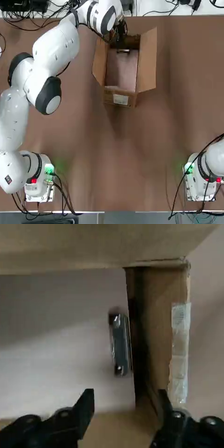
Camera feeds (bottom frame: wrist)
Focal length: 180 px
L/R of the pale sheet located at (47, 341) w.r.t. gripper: Left
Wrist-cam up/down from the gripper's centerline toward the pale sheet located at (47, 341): Up
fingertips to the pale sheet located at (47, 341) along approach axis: 3.8 in
